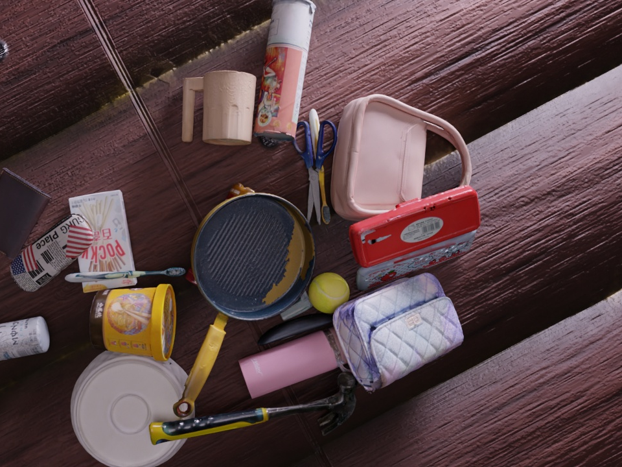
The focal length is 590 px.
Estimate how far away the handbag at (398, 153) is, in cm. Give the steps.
Opposite edges: (332, 158), (470, 158)
Real size across the view ≈ 22.3 cm
Apparent size = 470 - 332 = 138 px
Depth = focal length × real size / apparent size = 590 × 22.3 / 138 = 95.3 cm
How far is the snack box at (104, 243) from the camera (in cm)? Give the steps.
Opposite edges: (94, 193), (110, 288)
Real size across the view ≈ 15.7 cm
Apparent size = √((110 - 94)² + (288 - 193)²) = 96 px
Depth = focal length × real size / apparent size = 590 × 15.7 / 96 = 96.5 cm
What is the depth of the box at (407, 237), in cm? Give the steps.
Opposite edges: (353, 256), (479, 209)
Real size across the view ≈ 21.1 cm
Apparent size = √((479 - 353)² + (256 - 209)²) = 134 px
Depth = focal length × real size / apparent size = 590 × 21.1 / 134 = 92.9 cm
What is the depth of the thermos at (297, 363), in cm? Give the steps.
Opposite edges: (244, 380), (338, 345)
Real size across the view ≈ 15.9 cm
Apparent size = √((338 - 244)² + (380 - 345)²) = 100 px
Depth = focal length × real size / apparent size = 590 × 15.9 / 100 = 93.8 cm
